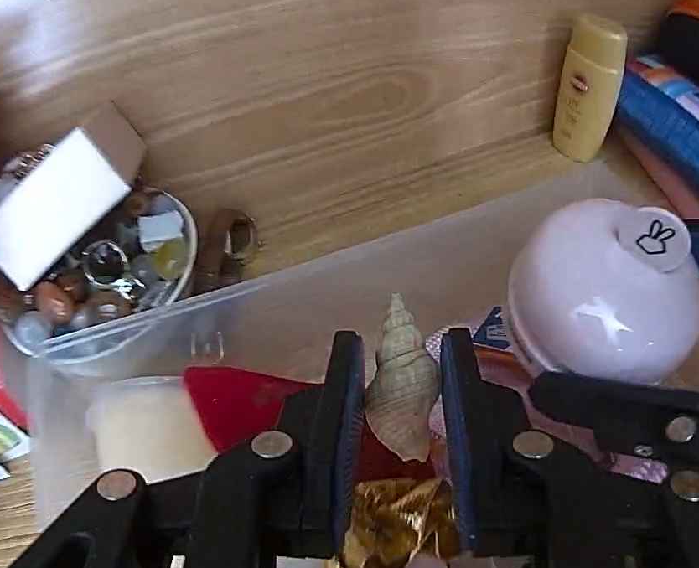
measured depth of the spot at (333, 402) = 9.7 centimeters.
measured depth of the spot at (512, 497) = 7.4 centimeters.
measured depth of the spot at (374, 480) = 13.4 centimeters.
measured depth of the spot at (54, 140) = 23.1 centimeters.
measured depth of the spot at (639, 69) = 29.4 centimeters.
